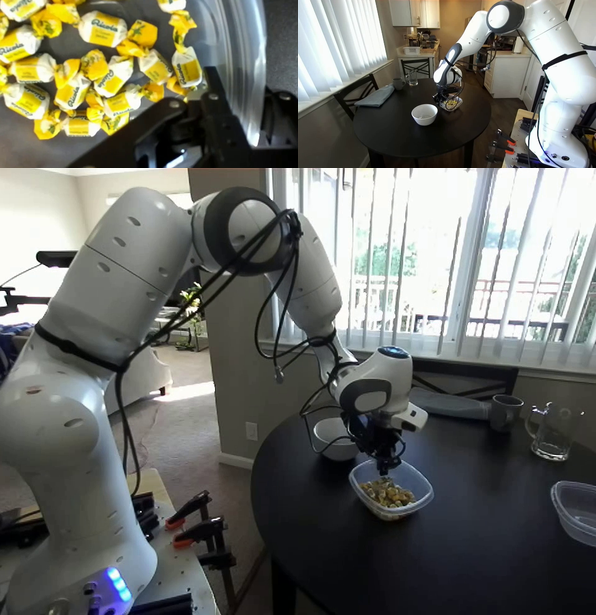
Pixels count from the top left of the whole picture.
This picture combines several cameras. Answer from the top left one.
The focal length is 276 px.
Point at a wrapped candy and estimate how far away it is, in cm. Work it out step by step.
Location: (103, 27)
Endpoints: (79, 22), (125, 37)
Apparent size = sqrt((125 - 79)^2 + (37 - 22)^2) = 48 px
True size ≈ 2.9 cm
Depth = focal length * true size / apparent size = 276 * 2.9 / 48 = 16.7 cm
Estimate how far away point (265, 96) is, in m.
0.134
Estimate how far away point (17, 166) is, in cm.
20.8
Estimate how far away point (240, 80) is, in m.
0.154
